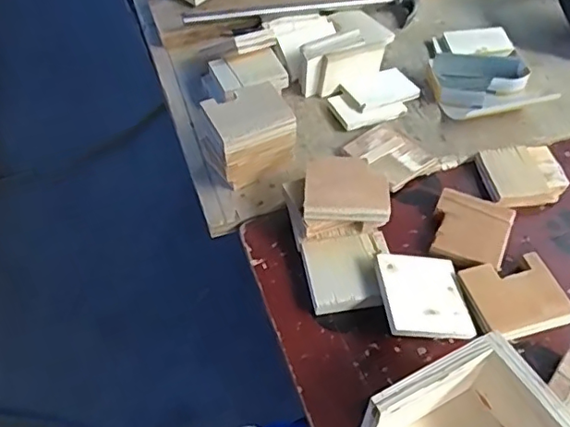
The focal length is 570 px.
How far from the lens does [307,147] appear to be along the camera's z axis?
28.83 inches

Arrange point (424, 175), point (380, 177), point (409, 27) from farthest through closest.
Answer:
point (409, 27) → point (424, 175) → point (380, 177)

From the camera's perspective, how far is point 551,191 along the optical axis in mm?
662

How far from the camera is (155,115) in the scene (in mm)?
1660

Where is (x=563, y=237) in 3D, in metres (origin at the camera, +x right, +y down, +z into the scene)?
(0.314, 0.028, 0.639)

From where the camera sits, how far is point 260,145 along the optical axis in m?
0.658

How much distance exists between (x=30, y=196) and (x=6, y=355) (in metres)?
0.437

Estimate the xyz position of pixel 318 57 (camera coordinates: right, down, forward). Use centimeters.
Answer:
(4.3, -20.1, 75.6)

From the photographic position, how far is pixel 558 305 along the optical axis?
554 millimetres

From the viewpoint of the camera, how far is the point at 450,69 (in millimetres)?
786

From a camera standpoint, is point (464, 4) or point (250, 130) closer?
point (250, 130)

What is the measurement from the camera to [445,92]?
777 millimetres

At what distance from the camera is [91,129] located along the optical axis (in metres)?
1.858

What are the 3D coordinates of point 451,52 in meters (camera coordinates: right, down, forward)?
(0.233, -0.224, 0.816)

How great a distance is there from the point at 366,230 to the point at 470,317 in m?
0.143

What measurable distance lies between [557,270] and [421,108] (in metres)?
0.287

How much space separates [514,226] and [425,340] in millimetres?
184

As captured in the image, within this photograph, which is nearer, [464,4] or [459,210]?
[459,210]

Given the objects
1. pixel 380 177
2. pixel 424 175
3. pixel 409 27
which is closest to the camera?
pixel 380 177

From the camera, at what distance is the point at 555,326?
56.4cm

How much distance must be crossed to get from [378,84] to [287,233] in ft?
0.947

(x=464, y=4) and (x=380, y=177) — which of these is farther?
(x=464, y=4)

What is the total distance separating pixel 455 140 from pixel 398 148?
80 mm
